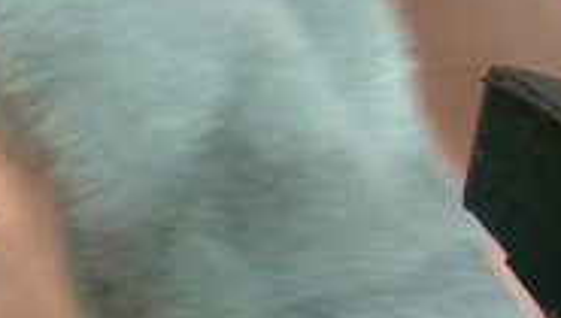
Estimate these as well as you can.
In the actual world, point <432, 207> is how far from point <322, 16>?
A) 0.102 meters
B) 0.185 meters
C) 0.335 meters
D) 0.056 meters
D) 0.056 meters
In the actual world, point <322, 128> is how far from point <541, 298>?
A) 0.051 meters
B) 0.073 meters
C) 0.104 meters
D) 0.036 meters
B) 0.073 meters
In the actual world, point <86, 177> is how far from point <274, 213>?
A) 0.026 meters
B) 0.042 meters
B) 0.042 meters
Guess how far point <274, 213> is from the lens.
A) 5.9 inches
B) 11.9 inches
A) 5.9 inches
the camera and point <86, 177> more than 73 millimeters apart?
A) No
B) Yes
B) Yes
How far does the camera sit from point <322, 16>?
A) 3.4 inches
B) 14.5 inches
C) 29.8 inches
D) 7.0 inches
D) 7.0 inches
